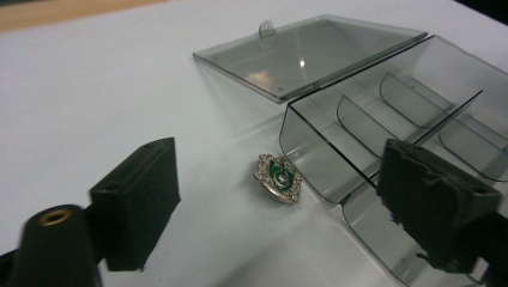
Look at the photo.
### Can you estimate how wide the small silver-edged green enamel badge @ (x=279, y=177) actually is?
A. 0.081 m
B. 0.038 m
B

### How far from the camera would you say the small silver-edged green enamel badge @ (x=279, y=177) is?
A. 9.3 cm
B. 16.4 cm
B

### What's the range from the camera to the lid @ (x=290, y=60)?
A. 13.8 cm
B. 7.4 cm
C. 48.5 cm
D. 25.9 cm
D

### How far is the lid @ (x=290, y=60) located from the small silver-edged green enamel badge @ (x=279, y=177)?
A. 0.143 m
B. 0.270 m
A

